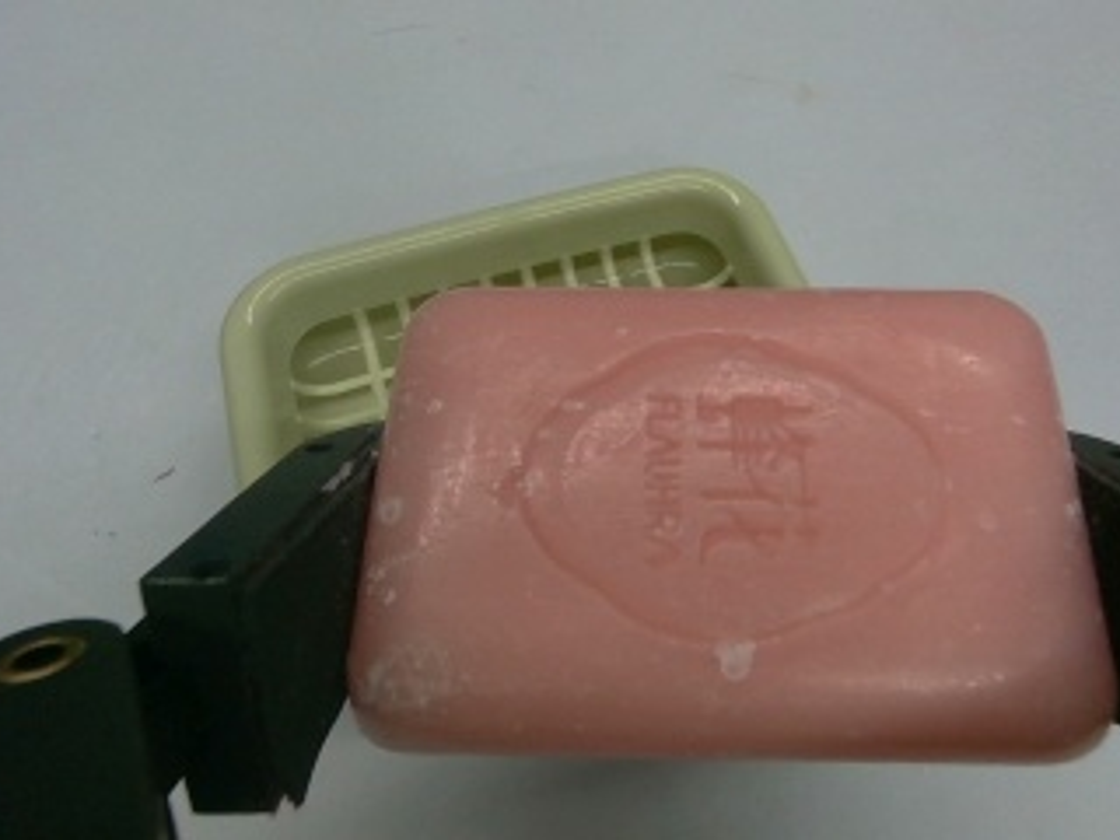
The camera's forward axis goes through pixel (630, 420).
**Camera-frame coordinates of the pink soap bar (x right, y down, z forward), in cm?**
(0.9, 1.0, 7.1)

